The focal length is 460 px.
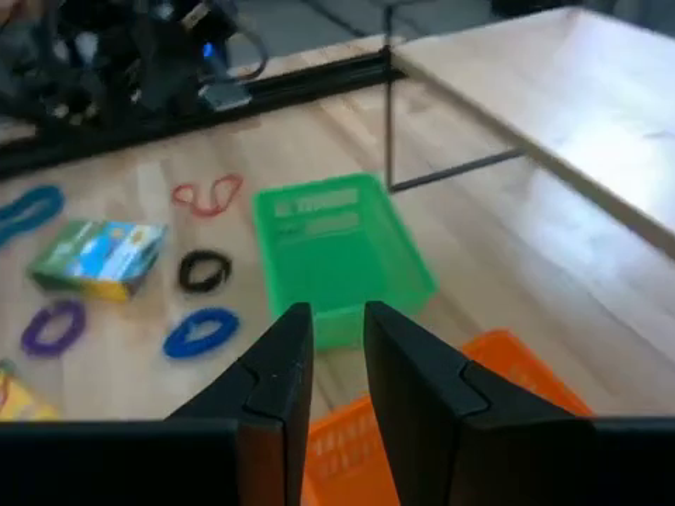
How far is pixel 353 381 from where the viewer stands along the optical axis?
0.329 meters

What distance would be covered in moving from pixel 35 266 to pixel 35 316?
46mm

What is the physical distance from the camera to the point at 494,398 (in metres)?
0.065

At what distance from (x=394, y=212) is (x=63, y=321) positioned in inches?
11.43

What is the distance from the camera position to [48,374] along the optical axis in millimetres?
335

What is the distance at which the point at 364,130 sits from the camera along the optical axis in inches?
23.15

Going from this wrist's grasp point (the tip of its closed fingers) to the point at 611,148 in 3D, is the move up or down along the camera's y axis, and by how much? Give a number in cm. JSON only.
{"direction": "up", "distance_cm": 7.8}

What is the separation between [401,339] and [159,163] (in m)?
0.533

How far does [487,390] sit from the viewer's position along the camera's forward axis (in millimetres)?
67

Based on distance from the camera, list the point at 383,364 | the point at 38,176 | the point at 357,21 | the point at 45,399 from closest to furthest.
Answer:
the point at 383,364
the point at 45,399
the point at 38,176
the point at 357,21

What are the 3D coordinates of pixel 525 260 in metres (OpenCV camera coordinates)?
(0.162, 0.007, 0.411)

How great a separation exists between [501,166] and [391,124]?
14.5 centimetres

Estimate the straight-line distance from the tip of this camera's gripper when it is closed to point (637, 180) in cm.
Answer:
21.4

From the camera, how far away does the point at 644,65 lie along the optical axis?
0.348m

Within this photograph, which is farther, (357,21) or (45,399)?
(357,21)

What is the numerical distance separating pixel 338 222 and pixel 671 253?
264 millimetres

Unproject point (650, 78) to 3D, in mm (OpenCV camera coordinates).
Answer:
(217, -122, 333)

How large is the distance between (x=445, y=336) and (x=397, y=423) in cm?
28.3

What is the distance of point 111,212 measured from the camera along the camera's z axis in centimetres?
48.1

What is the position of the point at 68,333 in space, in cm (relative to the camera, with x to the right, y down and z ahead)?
(-22.0, 6.6, 35.8)

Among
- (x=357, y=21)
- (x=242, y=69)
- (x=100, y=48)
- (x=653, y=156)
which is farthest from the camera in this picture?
(x=357, y=21)

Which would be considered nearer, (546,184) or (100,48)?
(100,48)

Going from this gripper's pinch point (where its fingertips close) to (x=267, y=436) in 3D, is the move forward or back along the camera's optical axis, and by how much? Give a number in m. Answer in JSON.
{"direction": "back", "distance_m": 0.060}

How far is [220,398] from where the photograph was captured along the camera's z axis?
62 millimetres

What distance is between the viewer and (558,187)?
0.485 metres

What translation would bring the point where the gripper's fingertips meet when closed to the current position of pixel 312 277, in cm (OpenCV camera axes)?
(-2.5, 0.4, 29.2)

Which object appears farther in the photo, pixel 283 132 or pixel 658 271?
pixel 283 132
